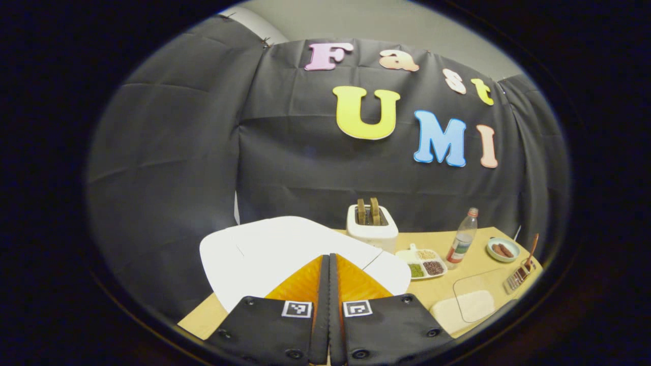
What's the distance from my viewpoint to the spot at pixel (339,267) in mm? A rough figure will do. Don't use digits. one hundred nineteen millimetres
How much distance separates the camera from the white toaster at (373,227) in mm? A rough figure will do. Don't use digits. four hundred millimetres
Looking at this photo, what's the depth of the spot at pixel (330,197) in mm? A rough figure will do. Don't use digits. seven hundred ninety-nine millimetres
Judging from the image, how far is the white toaster at (373,227) from the spot at pixel (327,164) in mm? A rough figure will do. Don't use digits. four hundred fifty-four millimetres
